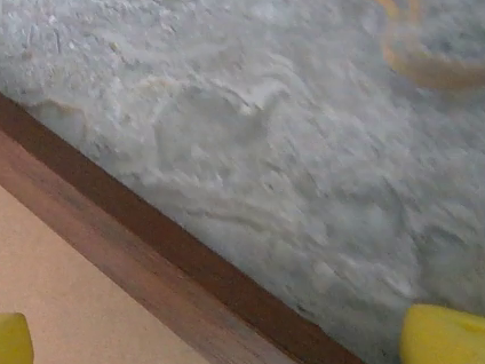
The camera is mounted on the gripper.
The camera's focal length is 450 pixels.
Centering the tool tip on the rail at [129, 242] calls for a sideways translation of 2cm left.
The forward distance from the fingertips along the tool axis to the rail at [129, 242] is 2cm.
